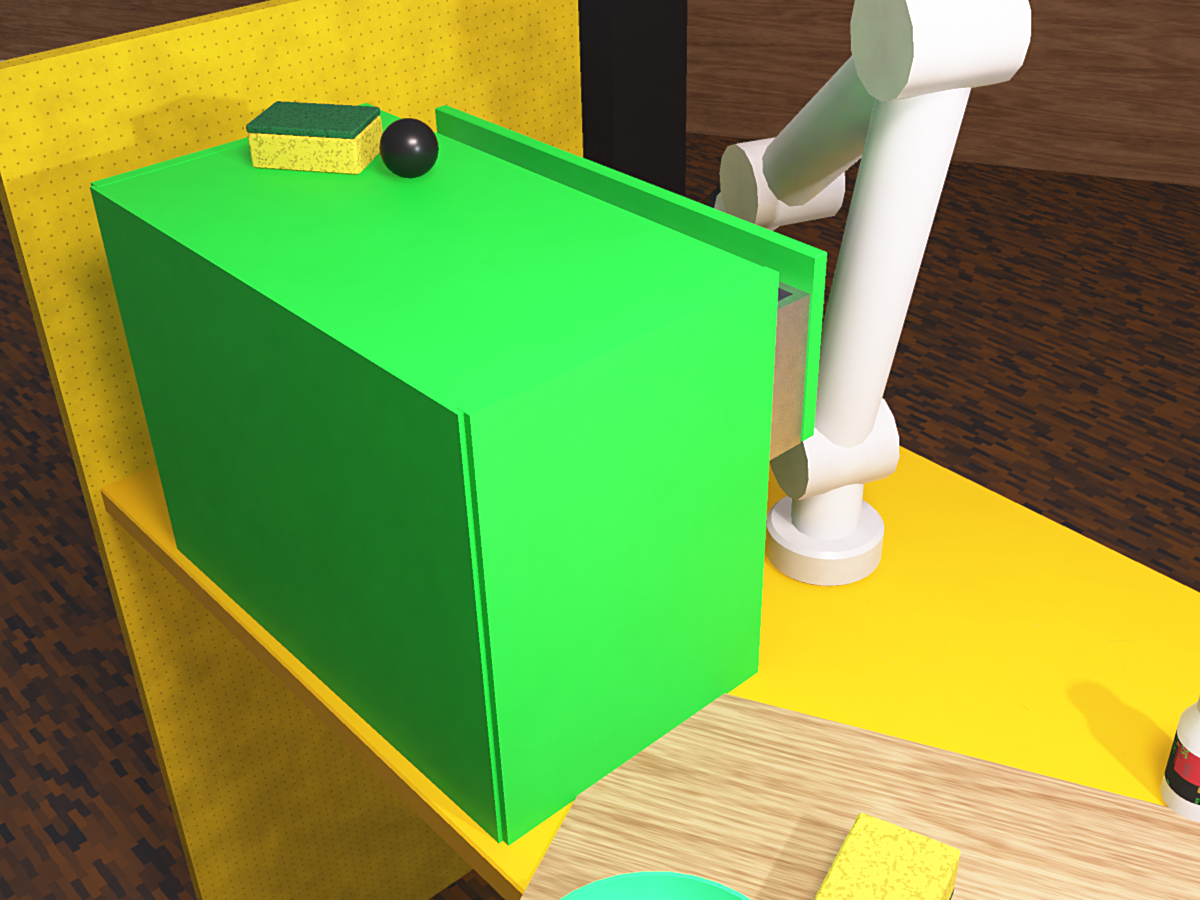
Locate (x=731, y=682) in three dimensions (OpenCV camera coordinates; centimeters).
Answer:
(9.8, 17.2, 101.6)

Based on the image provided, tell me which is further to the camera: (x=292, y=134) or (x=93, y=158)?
(x=93, y=158)

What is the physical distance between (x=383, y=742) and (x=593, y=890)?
9.33 inches

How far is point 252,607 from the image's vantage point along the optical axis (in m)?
1.095

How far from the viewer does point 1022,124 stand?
3.936 meters

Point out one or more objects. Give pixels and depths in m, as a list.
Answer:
- ball (409, 148): 0.973 m

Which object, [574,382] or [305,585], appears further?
[305,585]

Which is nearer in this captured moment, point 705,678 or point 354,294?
point 354,294

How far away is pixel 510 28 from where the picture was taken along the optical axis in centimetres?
137.2

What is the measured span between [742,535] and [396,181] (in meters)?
0.358

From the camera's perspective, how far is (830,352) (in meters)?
1.007

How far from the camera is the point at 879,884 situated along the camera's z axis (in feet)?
2.684

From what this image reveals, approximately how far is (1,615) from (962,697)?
1.913m

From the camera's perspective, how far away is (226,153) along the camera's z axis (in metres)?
1.054

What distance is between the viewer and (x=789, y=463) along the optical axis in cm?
108.6

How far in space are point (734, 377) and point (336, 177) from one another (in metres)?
0.348

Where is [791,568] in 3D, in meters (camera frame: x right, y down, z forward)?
(0.157, 0.097, 1.121)

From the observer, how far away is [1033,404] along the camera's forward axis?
289.9 centimetres
